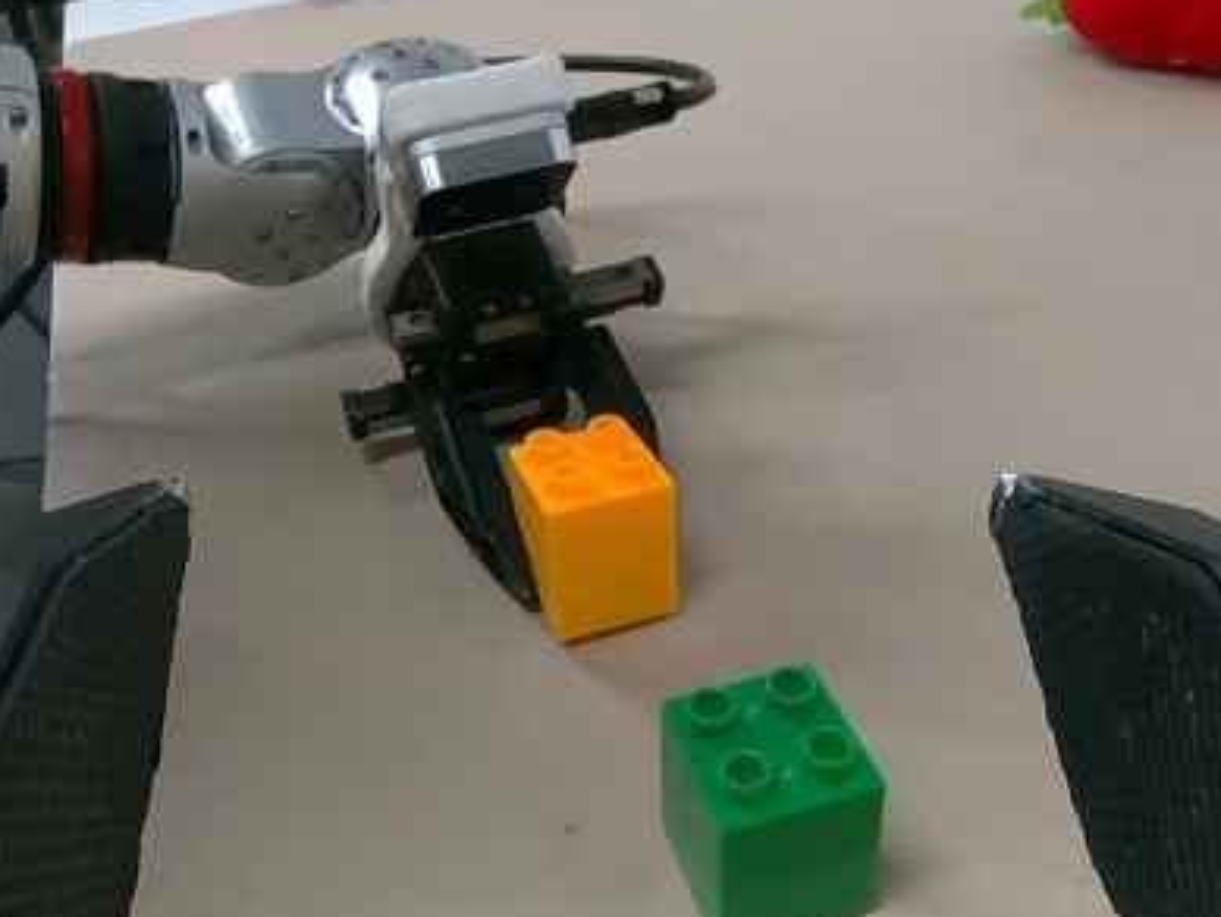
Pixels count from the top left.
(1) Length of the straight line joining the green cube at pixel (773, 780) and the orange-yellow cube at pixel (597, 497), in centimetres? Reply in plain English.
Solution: As the crow flies, the green cube at pixel (773, 780) to the orange-yellow cube at pixel (597, 497) is 8cm.
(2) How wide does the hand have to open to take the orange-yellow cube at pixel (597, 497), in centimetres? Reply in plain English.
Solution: Side to side, the width of the orange-yellow cube at pixel (597, 497) is about 3cm.
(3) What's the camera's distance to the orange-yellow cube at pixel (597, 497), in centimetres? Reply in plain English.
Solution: The orange-yellow cube at pixel (597, 497) has a depth from the camera of 27cm.
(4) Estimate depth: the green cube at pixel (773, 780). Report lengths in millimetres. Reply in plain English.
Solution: Seen from the camera, the green cube at pixel (773, 780) lies at a depth of 210mm.
